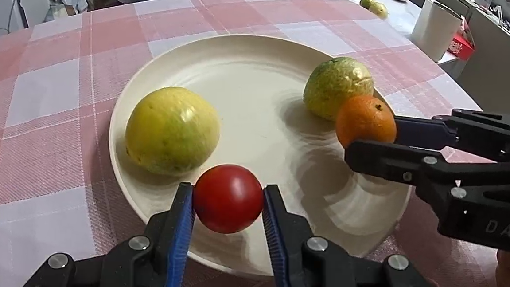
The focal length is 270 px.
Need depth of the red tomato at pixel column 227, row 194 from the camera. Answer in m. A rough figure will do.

0.11 meters

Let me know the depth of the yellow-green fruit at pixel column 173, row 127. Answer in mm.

128 millimeters

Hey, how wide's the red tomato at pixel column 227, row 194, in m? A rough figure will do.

0.03 meters

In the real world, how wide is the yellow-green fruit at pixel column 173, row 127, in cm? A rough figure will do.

5 centimeters

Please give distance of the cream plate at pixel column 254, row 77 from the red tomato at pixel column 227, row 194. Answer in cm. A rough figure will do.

14 centimeters

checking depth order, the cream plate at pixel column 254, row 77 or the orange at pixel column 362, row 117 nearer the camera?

The orange

